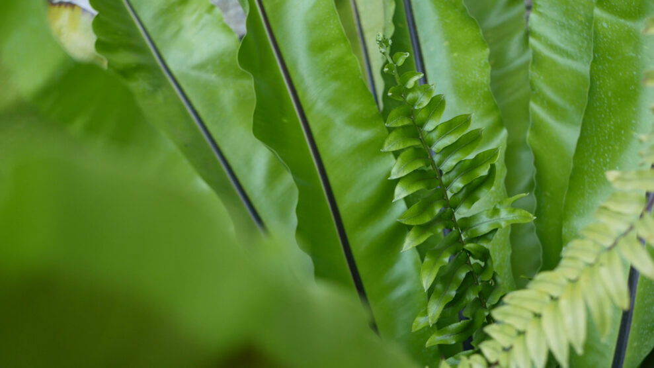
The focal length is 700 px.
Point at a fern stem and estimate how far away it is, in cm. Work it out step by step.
Position in the image: (443, 186)
Endpoints: (387, 53), (492, 321)
Size in the image = √((492 - 387)² + (321 - 53)²) = 288 px
Actual size ≈ 24.0 cm
Distance from the camera = focal length · actual size / size in the image = 700 · 24.0 / 288 = 58.3 cm
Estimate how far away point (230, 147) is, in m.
0.715
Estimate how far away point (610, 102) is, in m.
0.620
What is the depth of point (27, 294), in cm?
25.5
